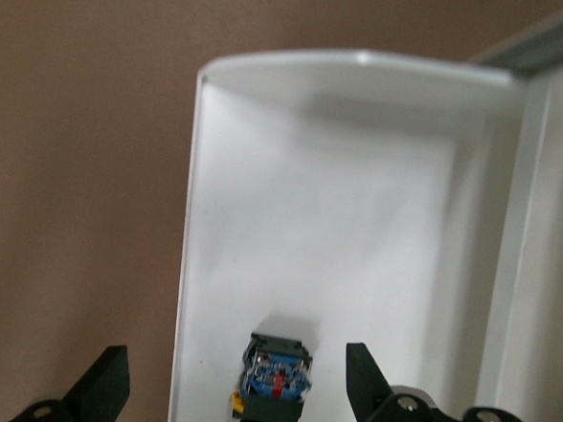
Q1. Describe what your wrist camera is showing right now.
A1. A white tray or bin on a brown surface holds a small dark device with blue, red and yellow parts, and the black gripper fingers show at the bottom edge.

Q2. what sideways move puts the gripper in line with the point at (276, 379)? In inches, please.
A2. 0.8 inches right.

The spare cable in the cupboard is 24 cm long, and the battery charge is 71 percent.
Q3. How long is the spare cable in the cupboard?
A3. 24 cm

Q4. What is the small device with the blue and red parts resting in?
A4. The white tray

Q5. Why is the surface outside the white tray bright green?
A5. It isn't green; the surface outside the tray is brown.

